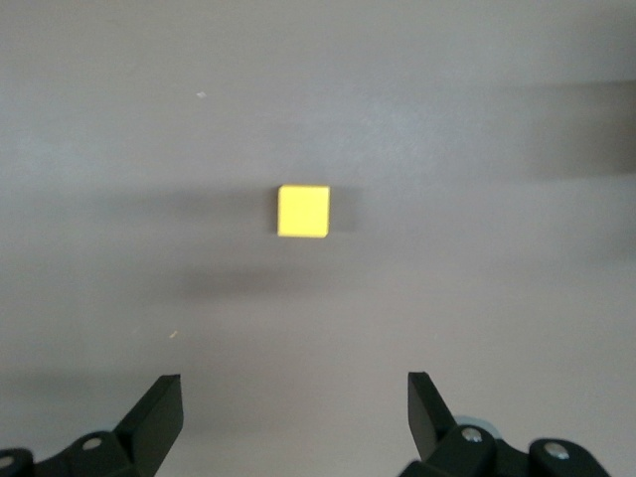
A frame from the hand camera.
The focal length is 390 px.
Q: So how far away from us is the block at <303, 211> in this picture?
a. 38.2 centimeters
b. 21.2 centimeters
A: a
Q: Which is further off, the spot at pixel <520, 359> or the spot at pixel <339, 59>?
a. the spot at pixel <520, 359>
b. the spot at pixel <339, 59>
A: a
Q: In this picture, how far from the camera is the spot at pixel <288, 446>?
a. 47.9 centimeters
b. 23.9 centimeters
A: a
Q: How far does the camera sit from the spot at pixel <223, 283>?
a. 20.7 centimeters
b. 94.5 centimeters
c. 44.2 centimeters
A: c
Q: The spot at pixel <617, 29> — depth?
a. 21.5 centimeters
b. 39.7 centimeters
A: b
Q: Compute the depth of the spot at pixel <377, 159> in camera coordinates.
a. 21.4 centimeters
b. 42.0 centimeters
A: b
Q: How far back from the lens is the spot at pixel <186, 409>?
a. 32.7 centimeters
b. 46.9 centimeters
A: b
